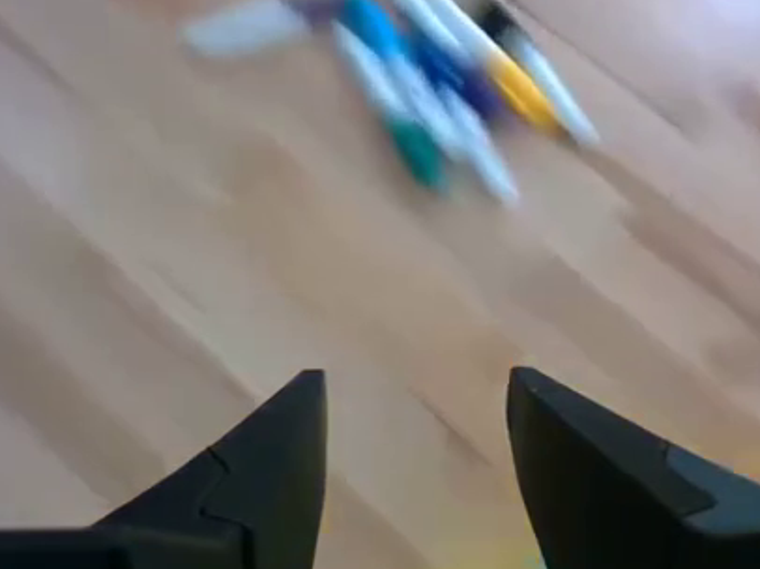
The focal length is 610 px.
[request] I'm aiming for the blue-capped marker near <364, 14>: left or right from here?
A) left
B) right
[reply] A
[request] How far forward until the jaws are level with the teal-capped marker near <414, 143>?
A) 18.5 cm
B) 8.9 cm
[reply] A
[request] How far away along the pointing direction is the blue-capped marker near <364, 14> from the gripper fingertips?
A) 42.5 cm
B) 21.9 cm
[reply] B
[request] I'm the arm. In my wrist camera, how far is the teal-capped marker near <414, 143> above or below where I'm pointing?
A) 2.6 cm up
B) 2.6 cm down
[reply] A
